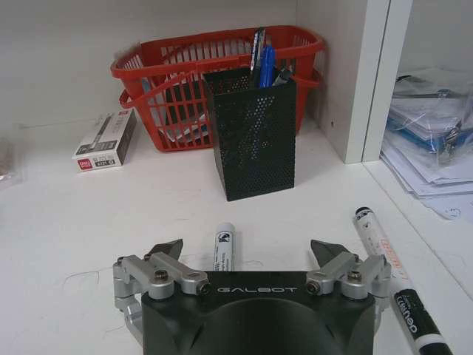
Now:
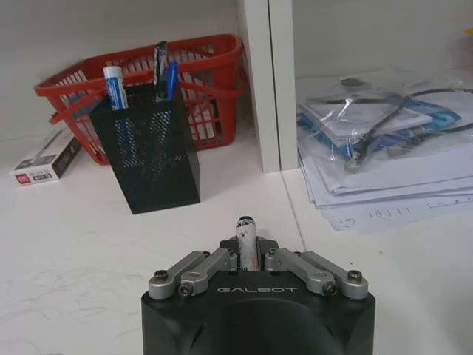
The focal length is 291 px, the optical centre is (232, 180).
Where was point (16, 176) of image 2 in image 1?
[78, 161]
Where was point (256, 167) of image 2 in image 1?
[333, 158]
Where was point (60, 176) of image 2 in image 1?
[122, 162]
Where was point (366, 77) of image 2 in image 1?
[419, 75]
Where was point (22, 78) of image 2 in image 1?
[69, 60]
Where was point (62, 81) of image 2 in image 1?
[126, 65]
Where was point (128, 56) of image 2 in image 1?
[186, 42]
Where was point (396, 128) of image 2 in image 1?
out of view
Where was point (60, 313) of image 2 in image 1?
hidden
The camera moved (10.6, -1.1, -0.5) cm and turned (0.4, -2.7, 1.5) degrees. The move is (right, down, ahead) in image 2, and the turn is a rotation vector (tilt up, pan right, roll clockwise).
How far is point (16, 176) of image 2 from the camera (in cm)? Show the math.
Same point in image 1: (78, 161)
Lens distortion: small
With the camera's turn undone = (78, 161) rotated by (-0.4, 2.7, -1.5) degrees = (95, 167)
Parallax in x = 95 - 16 = 79 px
Pixels from centre = 95 - 232 = -137 px
Depth = (focal length * move right - pixels from centre * move ahead) / parallax = (291 * 10.6 - (-137) * (-0.5)) / 79 = (3084.6 - 68.5) / 79 = 3016.1 / 79 = 38.2 cm
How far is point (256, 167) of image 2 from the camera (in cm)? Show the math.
Same point in image 1: (333, 158)
Lens distortion: small
With the camera's turn undone = (333, 158) rotated by (-0.4, 2.7, -1.5) degrees = (348, 157)
Parallax in x = 348 - 256 = 92 px
Pixels from centre = 348 - 232 = 116 px
Depth = (focal length * move right - pixels from centre * move ahead) / parallax = (291 * 10.6 - 116 * (-0.5)) / 92 = (3084.6 - (-58)) / 92 = 3142.6 / 92 = 34.2 cm
